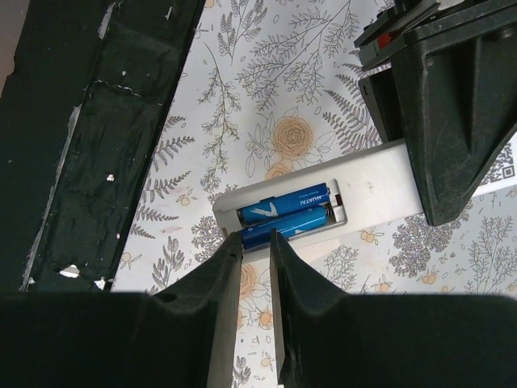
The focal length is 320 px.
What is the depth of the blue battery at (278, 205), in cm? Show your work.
Physical span ~ 4.5 cm
Endpoints: (240, 217), (329, 191)
Span in the image = sqrt((329 - 240)**2 + (217 - 191)**2) = 93 px
Distance from the camera = focal length * physical span / span in the image = 320 * 4.5 / 93 = 15.5 cm
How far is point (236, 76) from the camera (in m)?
0.284
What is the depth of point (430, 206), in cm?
14.4
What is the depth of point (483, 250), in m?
0.367
